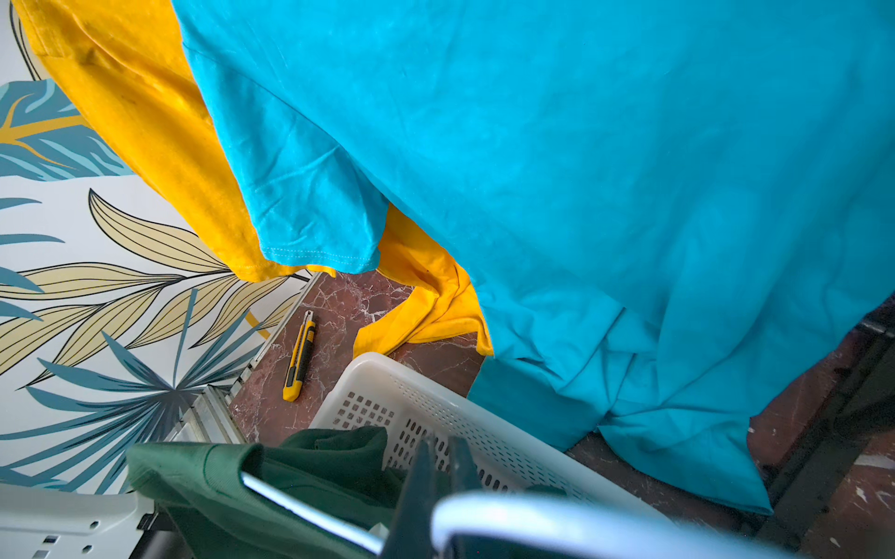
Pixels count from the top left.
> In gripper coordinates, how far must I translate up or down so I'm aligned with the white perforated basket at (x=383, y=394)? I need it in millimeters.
down 219 millimeters
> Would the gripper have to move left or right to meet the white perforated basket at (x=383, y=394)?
left
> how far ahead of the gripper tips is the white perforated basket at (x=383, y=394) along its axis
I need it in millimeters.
233 millimeters
